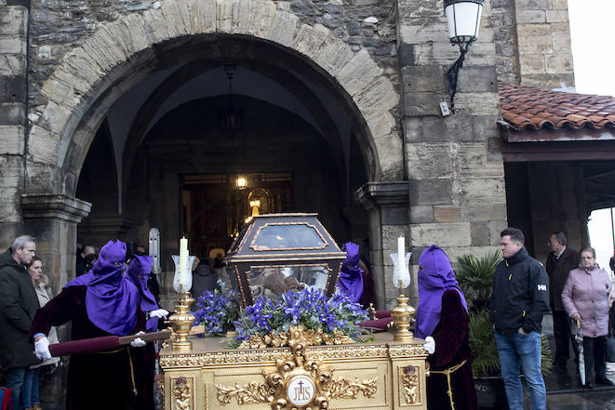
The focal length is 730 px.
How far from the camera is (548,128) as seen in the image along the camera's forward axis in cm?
808

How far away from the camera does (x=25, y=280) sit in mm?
6315

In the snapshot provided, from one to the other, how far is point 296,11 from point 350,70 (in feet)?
2.99

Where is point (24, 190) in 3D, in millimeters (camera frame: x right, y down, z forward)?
(-2967, -161, 7669)

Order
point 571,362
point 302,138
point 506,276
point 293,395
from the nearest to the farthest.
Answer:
point 293,395
point 506,276
point 571,362
point 302,138

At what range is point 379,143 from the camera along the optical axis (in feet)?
26.6

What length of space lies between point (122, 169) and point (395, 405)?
313 inches

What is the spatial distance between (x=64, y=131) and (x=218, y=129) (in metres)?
4.45

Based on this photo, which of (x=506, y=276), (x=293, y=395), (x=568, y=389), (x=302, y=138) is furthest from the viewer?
(x=302, y=138)

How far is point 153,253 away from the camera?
38.1 feet

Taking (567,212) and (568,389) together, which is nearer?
(568,389)

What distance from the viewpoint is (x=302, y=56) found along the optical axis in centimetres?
814

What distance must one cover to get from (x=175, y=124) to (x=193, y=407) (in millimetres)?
8679

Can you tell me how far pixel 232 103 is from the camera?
38.6 ft

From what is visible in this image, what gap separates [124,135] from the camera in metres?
11.0

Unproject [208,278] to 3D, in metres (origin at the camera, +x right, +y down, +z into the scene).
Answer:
(-1.40, 1.04, 10.48)

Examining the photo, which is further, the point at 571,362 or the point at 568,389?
the point at 571,362

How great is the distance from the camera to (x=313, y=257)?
4.58m

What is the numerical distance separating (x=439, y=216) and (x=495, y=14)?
17.8 ft

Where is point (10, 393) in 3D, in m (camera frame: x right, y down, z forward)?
(-2.59, 1.64, 6.47)

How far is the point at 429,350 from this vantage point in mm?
4333

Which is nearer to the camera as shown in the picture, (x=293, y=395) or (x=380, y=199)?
(x=293, y=395)

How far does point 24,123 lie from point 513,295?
17.2ft
